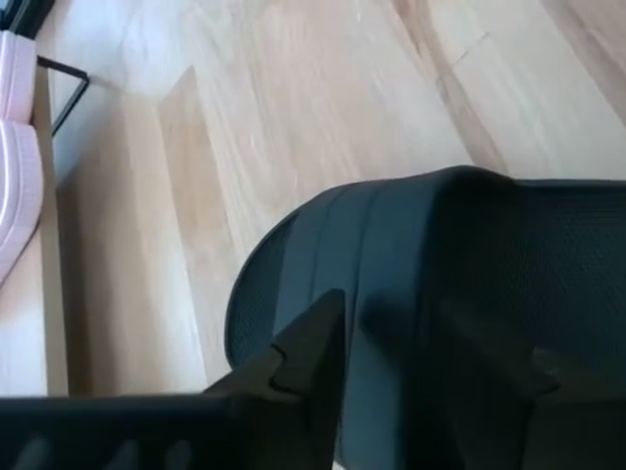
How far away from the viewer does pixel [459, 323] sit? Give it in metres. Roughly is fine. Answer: 0.08 metres
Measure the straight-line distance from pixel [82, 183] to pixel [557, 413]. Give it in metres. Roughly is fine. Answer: 0.44 metres
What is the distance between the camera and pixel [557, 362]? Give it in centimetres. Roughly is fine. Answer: 6 centimetres
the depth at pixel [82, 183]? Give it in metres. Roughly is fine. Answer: 0.41 metres
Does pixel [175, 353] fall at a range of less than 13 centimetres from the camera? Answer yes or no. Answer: no
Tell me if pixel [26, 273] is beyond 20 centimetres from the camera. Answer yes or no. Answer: yes
